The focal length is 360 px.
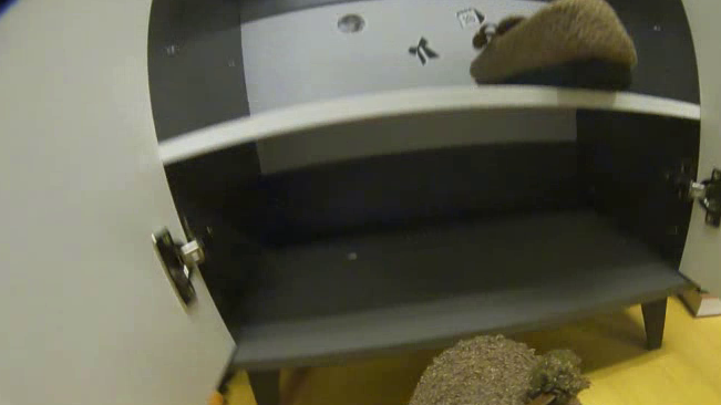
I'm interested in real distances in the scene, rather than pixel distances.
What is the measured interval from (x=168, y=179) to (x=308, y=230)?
11.88 inches

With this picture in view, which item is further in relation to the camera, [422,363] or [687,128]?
[422,363]

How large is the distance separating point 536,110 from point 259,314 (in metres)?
0.485

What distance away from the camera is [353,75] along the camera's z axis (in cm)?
49.9

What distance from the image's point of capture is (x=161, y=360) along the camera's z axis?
6.42 inches

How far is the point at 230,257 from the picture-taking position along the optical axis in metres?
0.326

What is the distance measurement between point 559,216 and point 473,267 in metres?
0.196

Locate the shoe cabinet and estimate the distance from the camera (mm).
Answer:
(412, 205), 508 mm

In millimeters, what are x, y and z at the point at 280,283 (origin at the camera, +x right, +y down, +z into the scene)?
(-87, 94, 363)

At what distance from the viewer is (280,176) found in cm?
51.0

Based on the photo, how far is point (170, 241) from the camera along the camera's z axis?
20.8 cm

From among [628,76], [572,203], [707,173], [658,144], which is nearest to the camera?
[628,76]

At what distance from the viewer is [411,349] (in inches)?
9.24

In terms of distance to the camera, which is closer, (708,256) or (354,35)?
(708,256)

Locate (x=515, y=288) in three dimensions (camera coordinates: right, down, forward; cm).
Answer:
(13.4, 8.2, 27.6)

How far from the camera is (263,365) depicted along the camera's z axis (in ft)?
0.793

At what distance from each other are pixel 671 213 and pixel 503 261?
0.197 metres

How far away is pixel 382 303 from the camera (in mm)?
291
